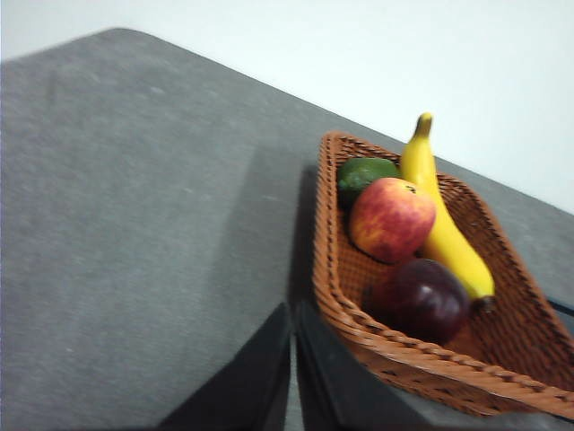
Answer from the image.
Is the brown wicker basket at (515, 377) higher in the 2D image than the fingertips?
No.
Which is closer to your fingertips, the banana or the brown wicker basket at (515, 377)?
brown wicker basket
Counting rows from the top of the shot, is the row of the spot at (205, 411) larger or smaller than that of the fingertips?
Larger.
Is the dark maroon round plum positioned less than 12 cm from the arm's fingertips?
No.
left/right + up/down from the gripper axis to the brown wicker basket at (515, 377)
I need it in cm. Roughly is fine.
right by 12 / down by 9
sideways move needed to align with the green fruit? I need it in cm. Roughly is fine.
right by 6
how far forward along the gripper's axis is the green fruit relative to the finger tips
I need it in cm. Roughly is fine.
28
